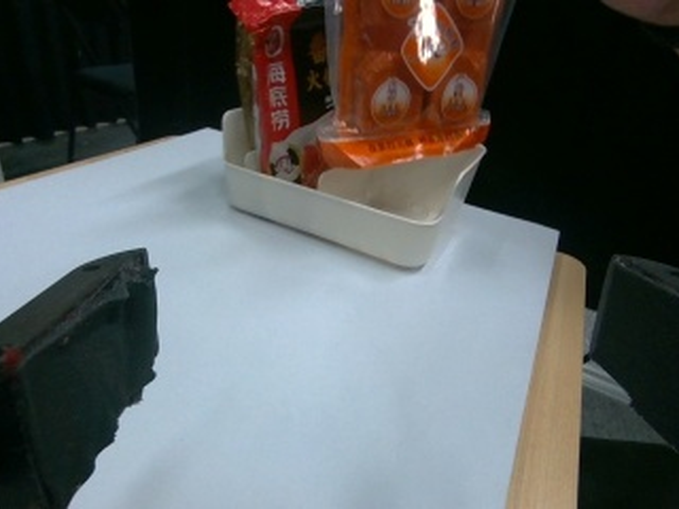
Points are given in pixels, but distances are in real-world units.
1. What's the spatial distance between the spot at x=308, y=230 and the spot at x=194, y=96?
118.9 centimetres
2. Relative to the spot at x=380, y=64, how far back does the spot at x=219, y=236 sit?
6.4 centimetres
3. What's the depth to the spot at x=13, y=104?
205.4 centimetres
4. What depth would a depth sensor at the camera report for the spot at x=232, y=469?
22.7 centimetres
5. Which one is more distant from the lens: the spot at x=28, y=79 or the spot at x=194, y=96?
the spot at x=28, y=79
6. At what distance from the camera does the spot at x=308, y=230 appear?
43.4 centimetres
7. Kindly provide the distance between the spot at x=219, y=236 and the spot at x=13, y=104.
223.6 centimetres
